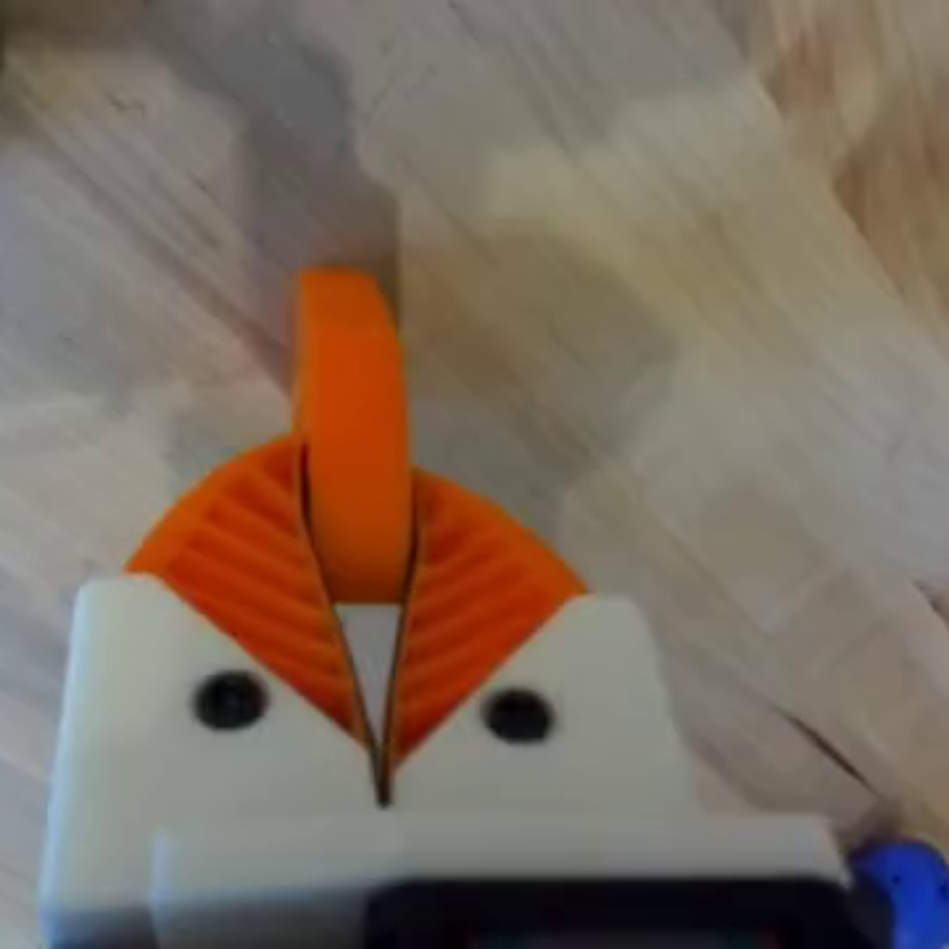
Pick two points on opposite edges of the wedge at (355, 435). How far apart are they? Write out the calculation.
Physical span ≈ 2.1 cm
Endpoints: (299, 440), (407, 431)
Span in pixels = √((407 − 299)² + (440 − 431)²) = 108 px
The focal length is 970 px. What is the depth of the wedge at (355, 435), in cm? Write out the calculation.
Distance = focal length × physical span ÷ span in pixels = 970 × 2.1 ÷ 108 = 18.9 cm
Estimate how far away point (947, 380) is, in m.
0.289
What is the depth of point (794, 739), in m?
0.342
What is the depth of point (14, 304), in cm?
23.6
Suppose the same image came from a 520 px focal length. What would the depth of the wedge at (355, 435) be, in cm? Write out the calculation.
Distance = focal length × physical span ÷ span in pixels = 520 × 2.1 ÷ 108 = 10.1 cm
